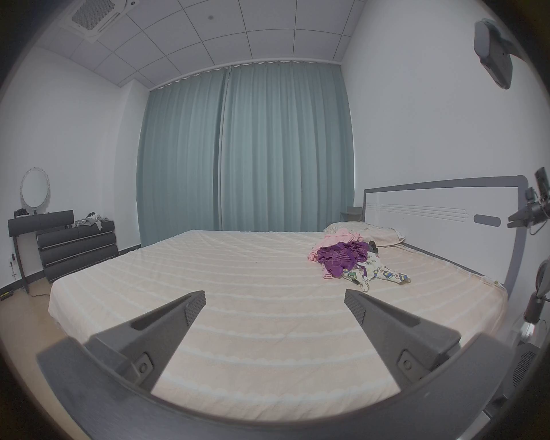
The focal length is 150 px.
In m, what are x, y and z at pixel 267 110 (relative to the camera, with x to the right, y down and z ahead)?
(-0.083, -1.419, 1.670)

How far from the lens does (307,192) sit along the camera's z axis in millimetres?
1763

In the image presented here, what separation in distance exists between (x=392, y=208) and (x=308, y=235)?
77.9 centimetres

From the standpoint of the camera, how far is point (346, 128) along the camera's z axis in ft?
5.425

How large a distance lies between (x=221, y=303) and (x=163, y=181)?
85.21 inches

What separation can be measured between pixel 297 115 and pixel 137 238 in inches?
120.12

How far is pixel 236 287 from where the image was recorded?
1.681ft

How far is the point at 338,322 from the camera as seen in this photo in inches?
12.91

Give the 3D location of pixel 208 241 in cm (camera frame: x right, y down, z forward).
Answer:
(-52.4, 17.8, 113.7)

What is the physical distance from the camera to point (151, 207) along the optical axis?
187.2cm

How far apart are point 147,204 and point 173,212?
1.837 ft

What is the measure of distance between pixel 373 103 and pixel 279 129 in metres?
1.125

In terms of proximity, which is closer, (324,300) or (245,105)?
(324,300)

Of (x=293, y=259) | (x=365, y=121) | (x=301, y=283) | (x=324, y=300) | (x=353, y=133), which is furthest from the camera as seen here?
(x=353, y=133)

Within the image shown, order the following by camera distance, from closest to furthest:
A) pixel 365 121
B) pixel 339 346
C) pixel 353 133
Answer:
pixel 339 346, pixel 365 121, pixel 353 133

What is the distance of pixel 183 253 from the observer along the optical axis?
2.740 feet

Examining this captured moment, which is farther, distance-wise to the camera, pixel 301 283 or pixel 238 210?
pixel 238 210

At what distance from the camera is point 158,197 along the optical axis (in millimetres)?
1850

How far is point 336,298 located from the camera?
0.433 m

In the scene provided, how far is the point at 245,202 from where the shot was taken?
71.22 inches

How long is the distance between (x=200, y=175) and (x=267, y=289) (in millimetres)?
1799

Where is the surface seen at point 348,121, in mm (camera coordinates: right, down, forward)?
(1003, -1315, 1634)

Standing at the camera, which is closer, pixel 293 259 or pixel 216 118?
pixel 293 259
